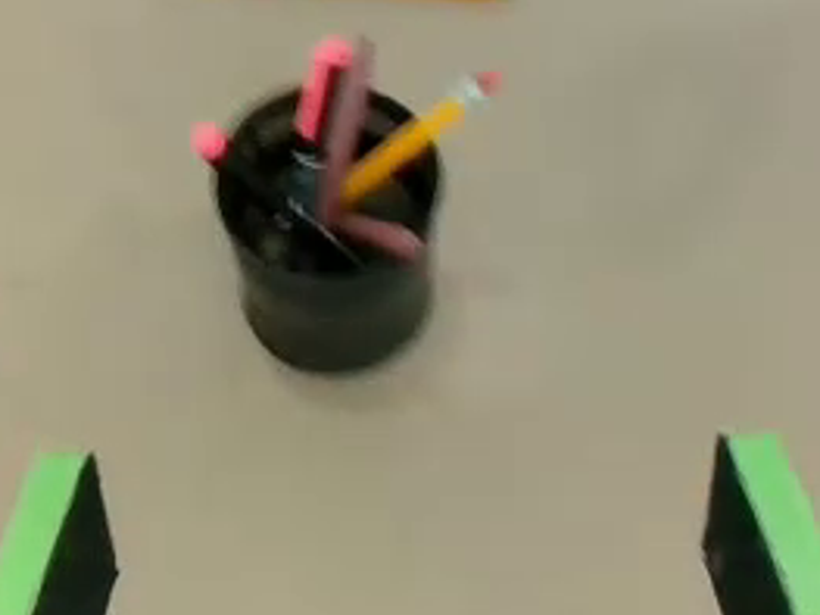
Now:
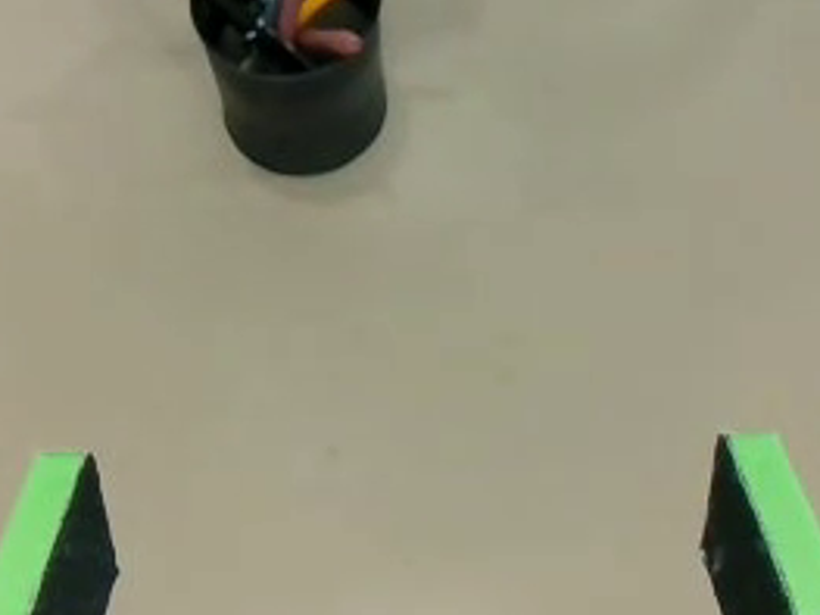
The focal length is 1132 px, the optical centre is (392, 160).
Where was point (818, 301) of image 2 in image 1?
out of view
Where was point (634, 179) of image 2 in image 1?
[712, 384]
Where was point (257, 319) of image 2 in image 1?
[279, 545]
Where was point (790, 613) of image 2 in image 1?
on the gripper
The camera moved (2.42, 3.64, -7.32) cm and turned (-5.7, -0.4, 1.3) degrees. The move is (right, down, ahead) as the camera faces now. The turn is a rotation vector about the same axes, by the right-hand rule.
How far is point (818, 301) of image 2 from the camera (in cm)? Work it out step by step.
In image 1: out of view, so can't triangulate
Estimated depth ≈ 51.7 cm
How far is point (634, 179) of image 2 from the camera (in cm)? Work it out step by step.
In image 1: (712, 384)
Lens distortion: too large to triangulate
Estimated depth ≈ 54.6 cm
